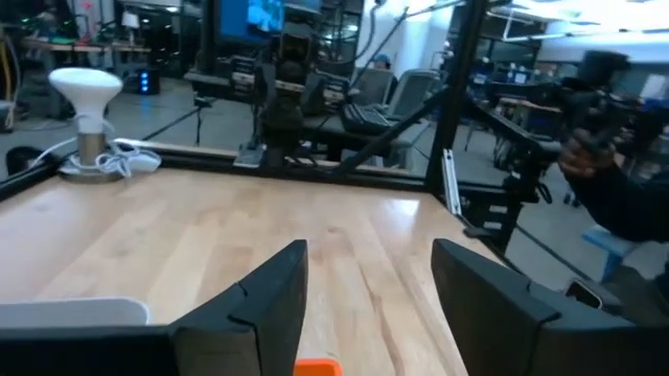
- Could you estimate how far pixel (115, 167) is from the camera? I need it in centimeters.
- Somewhere near 57.0 cm.
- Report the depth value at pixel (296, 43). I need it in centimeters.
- Close to 50.1 cm.
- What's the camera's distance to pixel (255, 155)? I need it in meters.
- Around 0.767 m.
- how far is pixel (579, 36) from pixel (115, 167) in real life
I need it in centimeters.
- Around 521.8 cm, point to point.
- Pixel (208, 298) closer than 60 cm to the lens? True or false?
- True
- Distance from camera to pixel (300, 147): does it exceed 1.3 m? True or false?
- False
